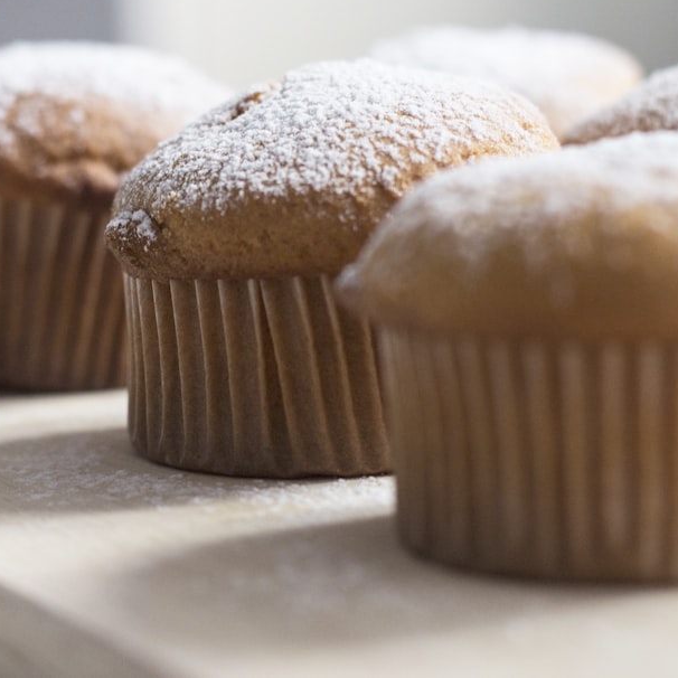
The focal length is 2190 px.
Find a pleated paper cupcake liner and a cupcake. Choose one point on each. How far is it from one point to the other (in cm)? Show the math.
Pleated paper cupcake liner: at (252, 379), depth ≈ 33.8 cm
Cupcake: at (279, 262), depth ≈ 32.8 cm
Gap across the image ≈ 1.8 cm
Depth gap = 33.8 - 32.8 = 1.0 cm
Total distance = √(gap across the image² + depth gap²) = √(1.8² + 1.0²) = 2.1 cm
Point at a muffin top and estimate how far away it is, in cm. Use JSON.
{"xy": [305, 170], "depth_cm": 32.7}
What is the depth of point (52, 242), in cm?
42.0
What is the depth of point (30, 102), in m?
0.421
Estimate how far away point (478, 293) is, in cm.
27.4
